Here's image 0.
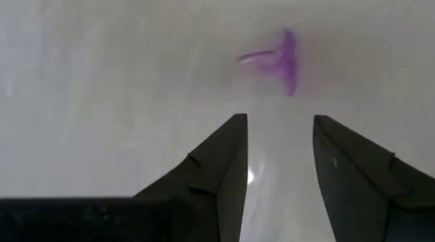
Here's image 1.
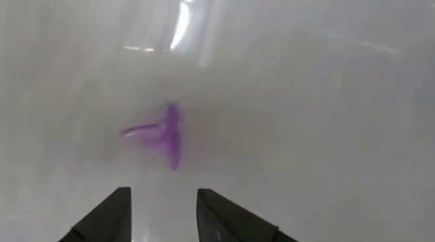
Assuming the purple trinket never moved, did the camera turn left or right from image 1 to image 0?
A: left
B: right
A
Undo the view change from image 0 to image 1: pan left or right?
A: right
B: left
B
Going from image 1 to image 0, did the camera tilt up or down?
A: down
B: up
A
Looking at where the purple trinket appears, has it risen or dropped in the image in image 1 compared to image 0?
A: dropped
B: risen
A
